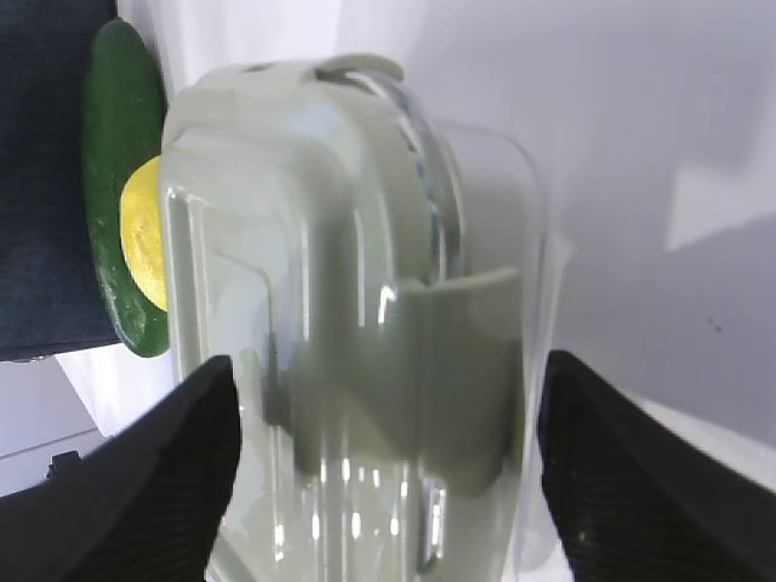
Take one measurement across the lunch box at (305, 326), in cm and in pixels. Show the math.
Actual size ≈ 9.7 cm
Opposite edges: (170, 336), (553, 308)
Apparent size = sqrt((553 - 170)^2 + (336 - 308)^2) = 384 px
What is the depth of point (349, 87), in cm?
9.4
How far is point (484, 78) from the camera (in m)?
0.142
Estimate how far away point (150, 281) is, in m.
0.240
